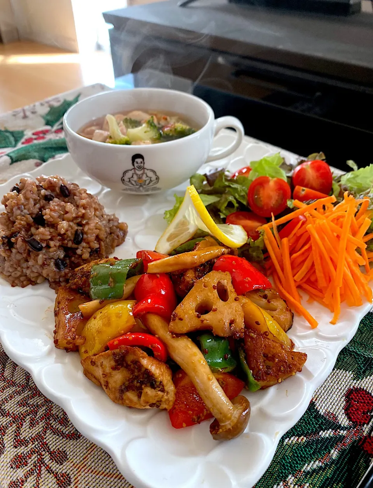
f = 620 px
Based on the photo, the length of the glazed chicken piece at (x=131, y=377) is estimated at 48 millimetres.
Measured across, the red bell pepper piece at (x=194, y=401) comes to 27 millimetres.
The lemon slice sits 381 millimetres from the camera.
